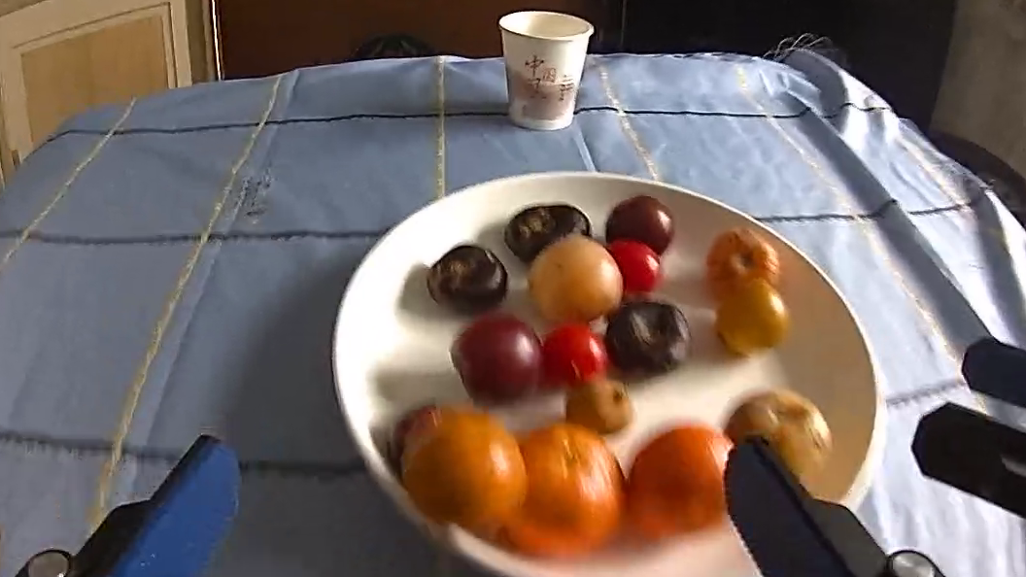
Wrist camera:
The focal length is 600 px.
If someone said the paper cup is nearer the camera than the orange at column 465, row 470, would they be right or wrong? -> wrong
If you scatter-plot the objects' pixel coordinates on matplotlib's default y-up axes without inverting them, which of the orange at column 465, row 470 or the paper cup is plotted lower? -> the paper cup
